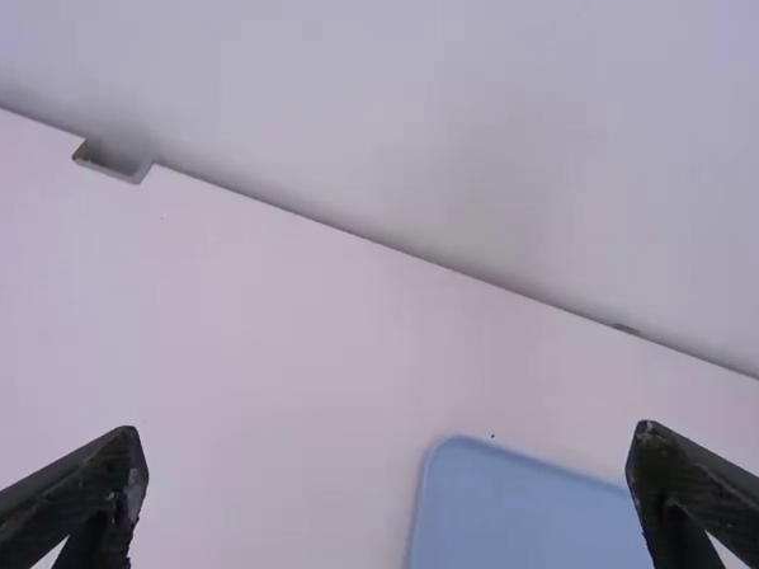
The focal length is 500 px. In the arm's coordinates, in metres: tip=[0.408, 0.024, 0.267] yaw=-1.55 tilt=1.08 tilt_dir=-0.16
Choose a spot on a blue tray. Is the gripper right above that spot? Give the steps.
Blue tray: pixel (498, 508)
Spot straight below the gripper: (252, 564)
Gap right in the image: about 0.191 m
Gap up in the image: about 0.043 m
Image right, in the arm's axes = (cos(yaw), sin(yaw)) = (cos(-1.55), sin(-1.55)) = (0.021, -1.000)
Image up, in the arm's axes = (-sin(yaw), cos(yaw)) = (1.000, 0.021)
Move = gap right * image right + gap up * image up = 0.191 * (0.021, -1.000) + 0.043 * (1.000, 0.021) = (0.047, -0.190) m
Target = tip + move = (0.408, 0.024) + (0.047, -0.190) = (0.455, -0.166) m
Distance to move = sqrt(0.047^2 + (-0.190)^2) = 0.196 m
Lined up (within 0.02 m)? 0.196 >= 0.02, so no
